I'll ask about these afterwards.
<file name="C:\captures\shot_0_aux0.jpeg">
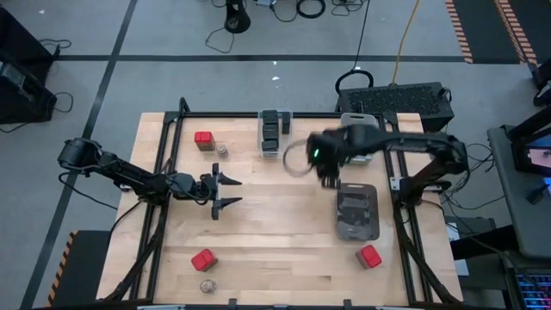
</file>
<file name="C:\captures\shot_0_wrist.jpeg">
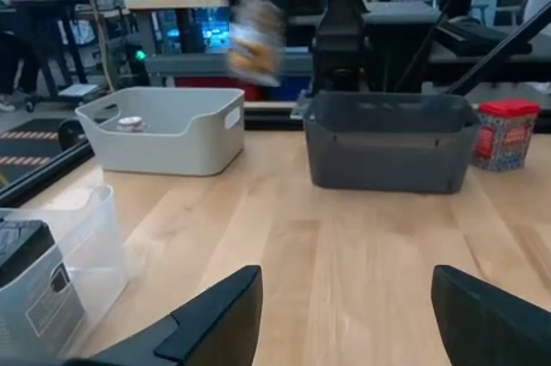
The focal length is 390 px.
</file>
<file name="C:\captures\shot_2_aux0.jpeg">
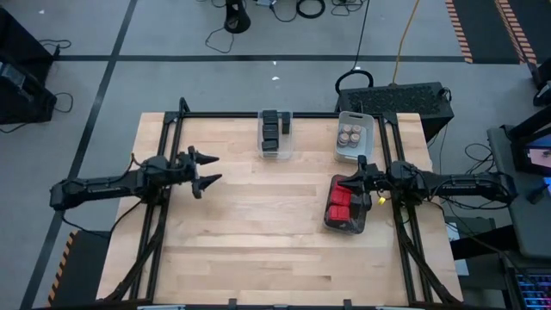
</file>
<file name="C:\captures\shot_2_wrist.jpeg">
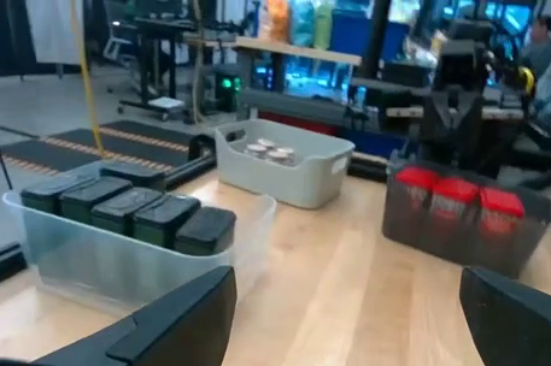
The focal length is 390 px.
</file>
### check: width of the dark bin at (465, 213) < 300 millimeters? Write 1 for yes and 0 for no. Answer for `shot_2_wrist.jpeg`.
1

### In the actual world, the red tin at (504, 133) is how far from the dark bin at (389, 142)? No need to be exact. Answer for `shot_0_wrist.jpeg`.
About 158 millimeters, straight-line.

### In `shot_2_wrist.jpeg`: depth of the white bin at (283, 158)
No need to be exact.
Around 578 millimeters.

